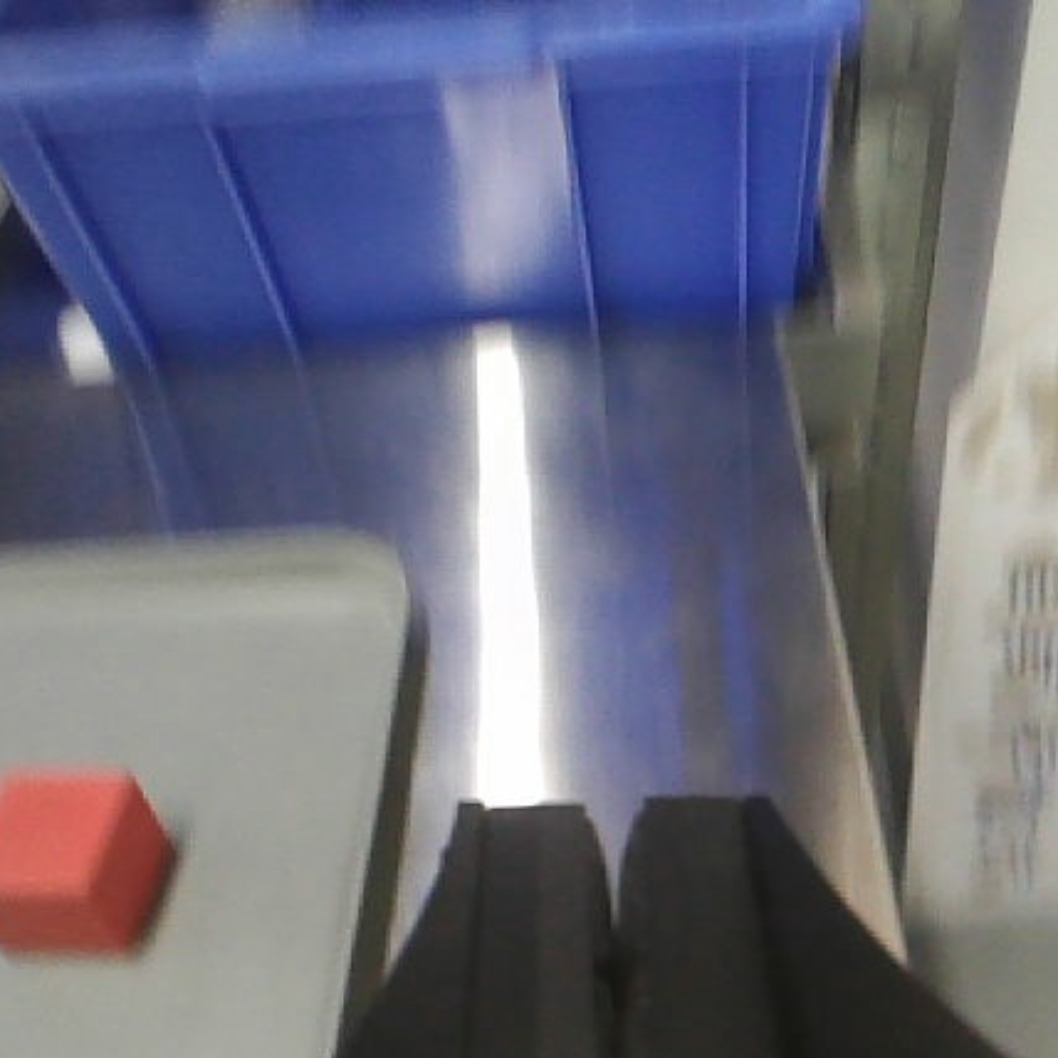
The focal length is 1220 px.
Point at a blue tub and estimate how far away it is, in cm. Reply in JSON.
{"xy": [297, 174], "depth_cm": 47.3}
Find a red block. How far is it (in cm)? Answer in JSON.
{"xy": [65, 863], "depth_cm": 30.5}
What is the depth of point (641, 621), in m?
0.398
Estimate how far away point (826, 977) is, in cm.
8.4
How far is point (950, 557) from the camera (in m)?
0.899
